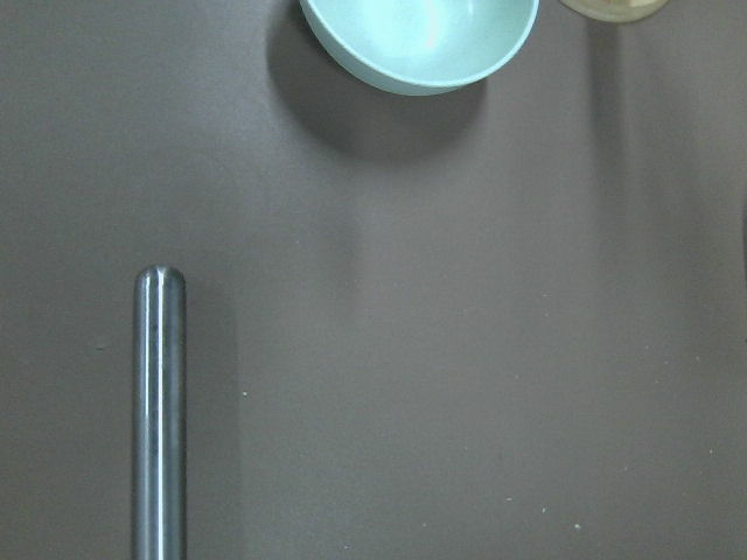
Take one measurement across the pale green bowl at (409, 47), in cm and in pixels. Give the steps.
Actual size ≈ 10.1 cm
Edge pixels: (325, 47), (519, 47)
Apparent size = 519 - 325 = 194 px
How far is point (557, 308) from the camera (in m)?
0.340
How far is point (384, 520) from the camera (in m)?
0.301
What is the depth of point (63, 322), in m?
0.265
